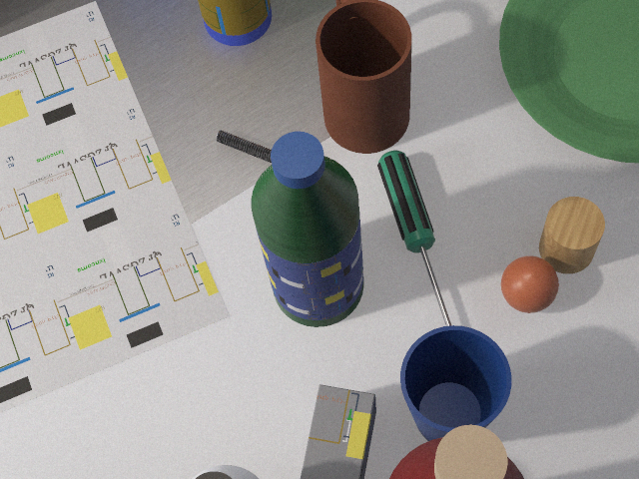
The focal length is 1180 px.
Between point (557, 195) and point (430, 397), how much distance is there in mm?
182

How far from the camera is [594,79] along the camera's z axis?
896mm

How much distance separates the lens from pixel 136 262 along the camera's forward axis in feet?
2.826

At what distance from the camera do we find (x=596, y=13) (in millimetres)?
918

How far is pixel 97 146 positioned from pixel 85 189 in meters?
0.037

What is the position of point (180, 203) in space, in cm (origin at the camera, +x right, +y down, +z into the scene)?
(-10.4, -2.7, 87.8)

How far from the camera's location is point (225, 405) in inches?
32.12

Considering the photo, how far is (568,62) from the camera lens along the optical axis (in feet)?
2.962

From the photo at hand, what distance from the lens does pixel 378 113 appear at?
0.832 m

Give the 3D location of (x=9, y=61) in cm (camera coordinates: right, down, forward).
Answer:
(-24.6, -14.2, 93.6)

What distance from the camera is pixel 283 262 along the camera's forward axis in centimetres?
73.2

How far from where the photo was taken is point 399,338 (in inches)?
32.58

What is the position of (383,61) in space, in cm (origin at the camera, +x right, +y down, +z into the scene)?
(4.8, -13.3, 87.7)

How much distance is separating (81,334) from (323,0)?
12.92 inches

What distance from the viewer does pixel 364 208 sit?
34.20 inches

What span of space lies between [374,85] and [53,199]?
0.869ft

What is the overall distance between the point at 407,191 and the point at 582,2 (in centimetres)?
22.2
